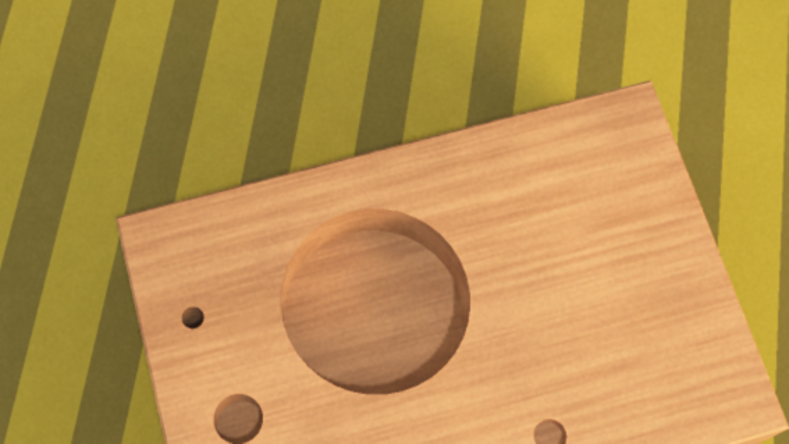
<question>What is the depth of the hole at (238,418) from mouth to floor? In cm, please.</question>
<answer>0.8</answer>
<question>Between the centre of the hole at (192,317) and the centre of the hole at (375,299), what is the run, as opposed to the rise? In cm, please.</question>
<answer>3.4</answer>
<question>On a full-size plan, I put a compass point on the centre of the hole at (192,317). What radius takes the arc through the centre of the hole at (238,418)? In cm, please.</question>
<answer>2.0</answer>
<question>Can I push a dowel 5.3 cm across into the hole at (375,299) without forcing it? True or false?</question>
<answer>false</answer>
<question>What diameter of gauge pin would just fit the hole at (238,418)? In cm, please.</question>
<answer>0.9</answer>
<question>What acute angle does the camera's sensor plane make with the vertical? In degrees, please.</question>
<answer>72</answer>
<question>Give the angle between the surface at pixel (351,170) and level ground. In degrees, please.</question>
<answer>0</answer>
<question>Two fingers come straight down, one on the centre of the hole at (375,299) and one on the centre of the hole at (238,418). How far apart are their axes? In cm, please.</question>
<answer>3.3</answer>
